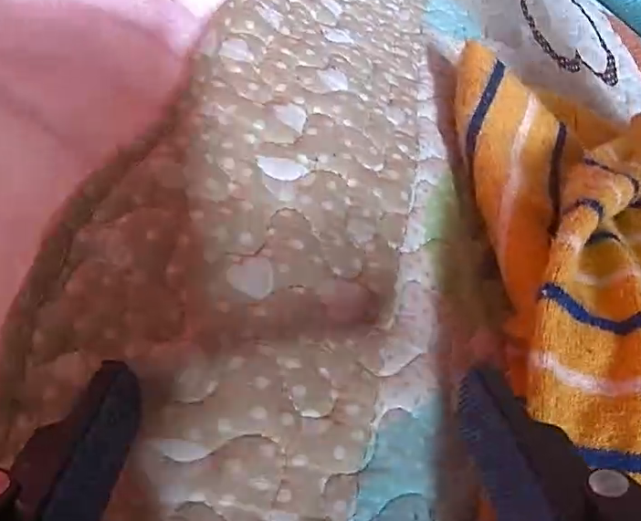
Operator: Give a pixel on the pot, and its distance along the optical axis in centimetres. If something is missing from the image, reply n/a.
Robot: n/a
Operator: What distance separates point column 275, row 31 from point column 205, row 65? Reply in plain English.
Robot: ~4.1 cm
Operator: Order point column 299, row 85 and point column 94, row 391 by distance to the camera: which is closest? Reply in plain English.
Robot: Point column 94, row 391 is closest.
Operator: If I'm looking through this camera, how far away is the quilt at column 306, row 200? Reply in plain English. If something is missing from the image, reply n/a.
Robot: 17.5 cm or so.
